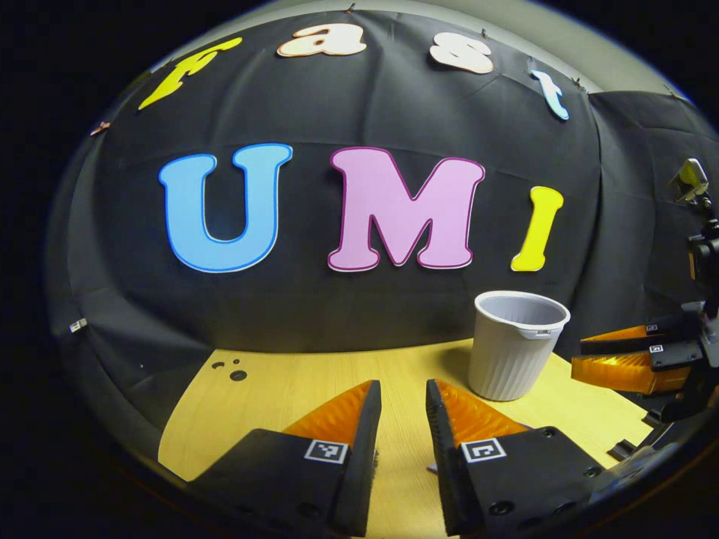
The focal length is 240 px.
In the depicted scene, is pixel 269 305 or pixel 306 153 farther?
pixel 269 305

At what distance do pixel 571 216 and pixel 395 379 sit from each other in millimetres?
705

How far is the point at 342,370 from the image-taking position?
1.800ft

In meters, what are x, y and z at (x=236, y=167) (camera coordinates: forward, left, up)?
(0.381, 0.246, 0.220)

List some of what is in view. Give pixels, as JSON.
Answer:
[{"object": "bin", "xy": [517, 344]}]

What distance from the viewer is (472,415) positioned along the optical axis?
7.9cm

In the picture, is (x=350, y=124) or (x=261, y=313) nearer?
(x=350, y=124)

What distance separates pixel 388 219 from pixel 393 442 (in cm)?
47.6

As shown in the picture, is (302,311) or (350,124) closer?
(350,124)

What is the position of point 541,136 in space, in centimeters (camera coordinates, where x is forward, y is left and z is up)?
(37.7, -43.3, 39.0)

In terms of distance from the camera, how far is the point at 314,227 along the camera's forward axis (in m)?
0.452

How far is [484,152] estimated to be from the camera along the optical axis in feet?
1.335

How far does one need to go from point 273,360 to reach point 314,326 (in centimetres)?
18.3

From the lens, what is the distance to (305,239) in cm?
46.1

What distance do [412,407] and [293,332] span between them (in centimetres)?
33.5

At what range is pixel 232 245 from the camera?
44.1 centimetres

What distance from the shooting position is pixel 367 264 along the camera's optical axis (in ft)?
1.600

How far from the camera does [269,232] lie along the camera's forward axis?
0.442m
